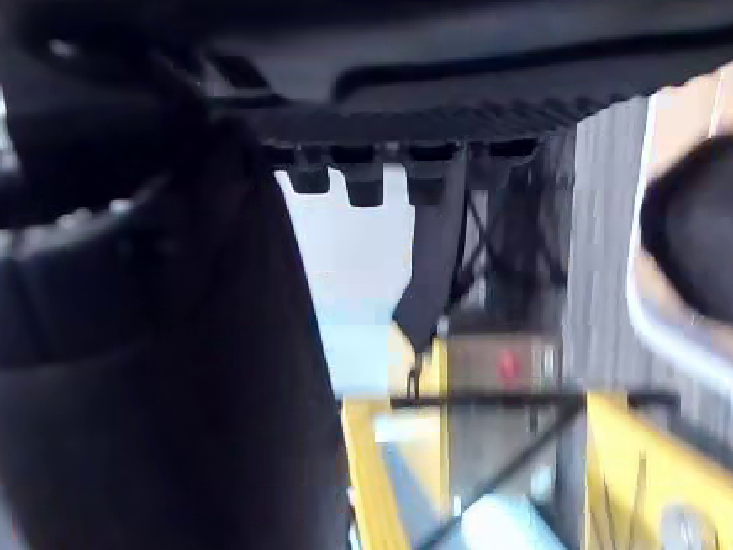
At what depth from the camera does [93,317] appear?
4.7 cm

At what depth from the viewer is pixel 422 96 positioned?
2.39 inches

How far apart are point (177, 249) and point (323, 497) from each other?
45mm

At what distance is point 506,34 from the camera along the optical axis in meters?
0.050

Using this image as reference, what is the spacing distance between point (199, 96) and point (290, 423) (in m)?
0.042

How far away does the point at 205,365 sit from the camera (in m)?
0.055

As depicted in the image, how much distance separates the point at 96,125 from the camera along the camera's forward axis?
5.1 centimetres

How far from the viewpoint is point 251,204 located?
59 millimetres

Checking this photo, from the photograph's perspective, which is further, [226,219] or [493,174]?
[493,174]

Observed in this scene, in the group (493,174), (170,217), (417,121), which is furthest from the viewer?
(493,174)

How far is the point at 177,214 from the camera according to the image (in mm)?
49

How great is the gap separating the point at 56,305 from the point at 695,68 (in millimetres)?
71

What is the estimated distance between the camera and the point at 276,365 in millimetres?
64

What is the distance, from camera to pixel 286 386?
0.066m

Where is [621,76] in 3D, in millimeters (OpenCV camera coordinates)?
(29, -23, 58)

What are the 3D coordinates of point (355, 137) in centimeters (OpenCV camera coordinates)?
(-0.2, -2.1, 7.5)

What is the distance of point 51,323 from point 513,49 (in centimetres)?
5.3

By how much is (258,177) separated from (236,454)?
3.3cm

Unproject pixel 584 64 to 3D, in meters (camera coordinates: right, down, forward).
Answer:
(0.024, -0.023, 0.055)

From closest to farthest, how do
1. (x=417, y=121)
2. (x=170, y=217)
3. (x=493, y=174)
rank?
(x=170, y=217)
(x=417, y=121)
(x=493, y=174)

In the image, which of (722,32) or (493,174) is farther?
(493,174)

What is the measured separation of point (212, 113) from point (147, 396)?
3.2 centimetres
